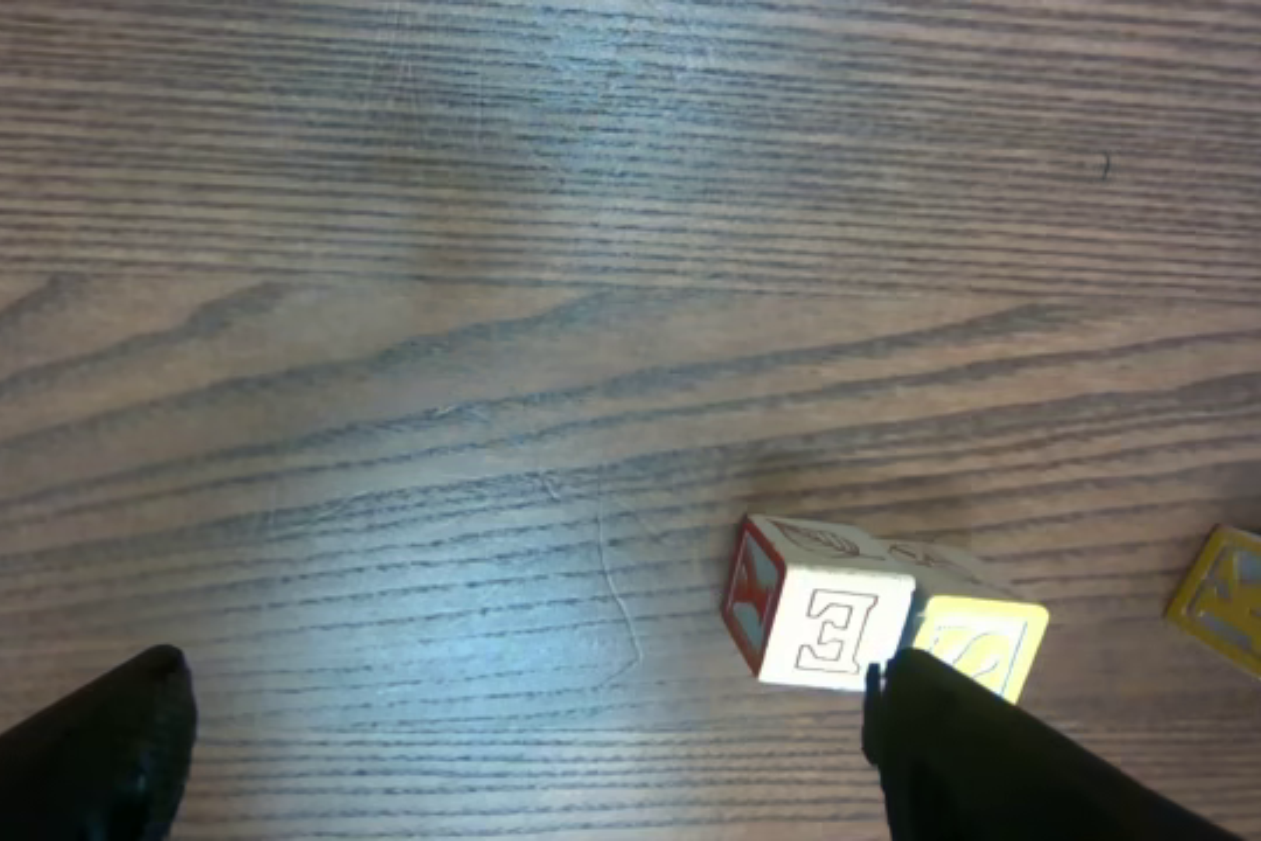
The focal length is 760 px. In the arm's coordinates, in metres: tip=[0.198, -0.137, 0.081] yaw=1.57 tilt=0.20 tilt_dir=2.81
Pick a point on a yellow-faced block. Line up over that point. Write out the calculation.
Yellow-faced block: pixel (977, 631)
Where the gripper would land: (497, 460)
Gap right in the image ≈ 0.108 m
Gap up in the image ≈ -0.032 m
Image right, in the arm's axes = (cos(yaw), sin(yaw)) = (cos(1.57), sin(1.57)) = (0.001, 1.000)
Image up, in the arm's axes = (-sin(yaw), cos(yaw)) = (-1.000, 0.001)
Move = gap right × image right + gap up × image up = 0.108 × (0.001, 1.000) + (-0.032) × (-1.000, 0.001) = (0.032, 0.108) m
New position = tip + move = (0.198, -0.137) + (0.032, 0.108) = (0.230, -0.029) m
Distance to move = √(0.032² + 0.108²) = 0.113 m
Lined up before moving (within 0.02 m)? 0.113 ≥ 0.02, so no
